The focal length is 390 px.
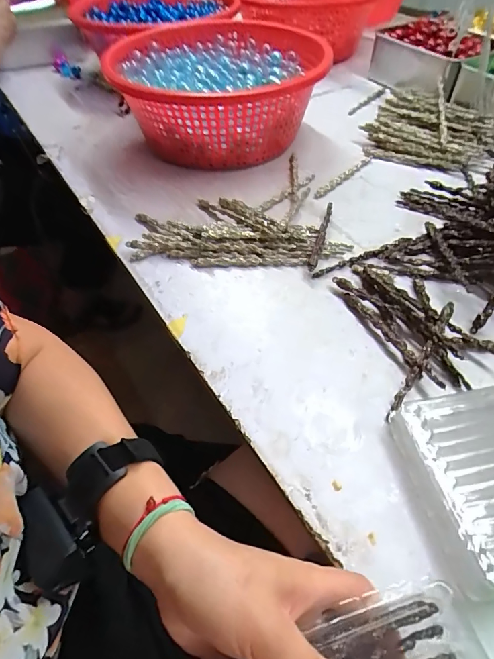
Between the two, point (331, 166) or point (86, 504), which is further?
point (331, 166)

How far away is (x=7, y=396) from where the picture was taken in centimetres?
31.4

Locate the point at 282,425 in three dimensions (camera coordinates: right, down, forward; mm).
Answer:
(33, 89, 360)

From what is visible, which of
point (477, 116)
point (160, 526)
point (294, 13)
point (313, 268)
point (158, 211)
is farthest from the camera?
point (294, 13)

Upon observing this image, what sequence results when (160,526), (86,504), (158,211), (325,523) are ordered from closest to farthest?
1. (160,526)
2. (86,504)
3. (325,523)
4. (158,211)

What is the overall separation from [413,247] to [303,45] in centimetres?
41.3

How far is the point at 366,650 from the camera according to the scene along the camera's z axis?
225 millimetres

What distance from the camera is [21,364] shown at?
1.019ft

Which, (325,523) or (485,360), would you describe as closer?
(325,523)

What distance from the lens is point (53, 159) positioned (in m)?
0.67

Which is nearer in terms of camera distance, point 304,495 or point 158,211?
point 304,495

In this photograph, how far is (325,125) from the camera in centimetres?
84.5

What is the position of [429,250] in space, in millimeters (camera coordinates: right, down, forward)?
(237, -102, 504)

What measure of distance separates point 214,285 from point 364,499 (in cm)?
29.2

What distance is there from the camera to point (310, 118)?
2.797 feet

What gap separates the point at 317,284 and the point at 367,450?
0.701ft

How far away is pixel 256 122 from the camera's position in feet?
1.89

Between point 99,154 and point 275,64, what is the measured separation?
0.36 metres

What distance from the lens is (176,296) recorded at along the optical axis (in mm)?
469

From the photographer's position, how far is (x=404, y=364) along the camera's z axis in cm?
40.3

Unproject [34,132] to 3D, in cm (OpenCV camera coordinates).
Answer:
(-40.1, -37.2, 73.3)

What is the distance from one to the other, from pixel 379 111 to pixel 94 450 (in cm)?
74.4

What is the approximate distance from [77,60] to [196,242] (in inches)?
31.12
